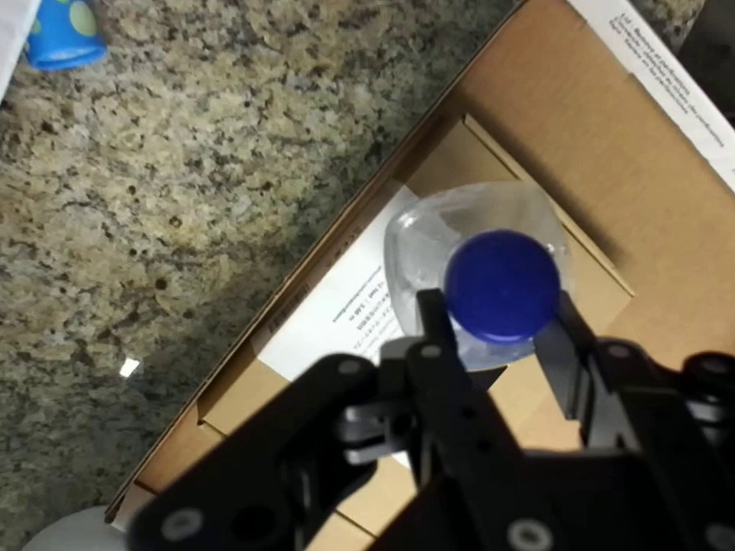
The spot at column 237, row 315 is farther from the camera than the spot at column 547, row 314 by 19 cm.
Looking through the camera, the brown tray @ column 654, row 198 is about 37 cm away.
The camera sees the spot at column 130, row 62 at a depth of 31 cm.
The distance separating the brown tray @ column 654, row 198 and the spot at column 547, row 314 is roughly 27 cm.
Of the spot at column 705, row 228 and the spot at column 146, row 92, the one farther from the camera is the spot at column 705, row 228.
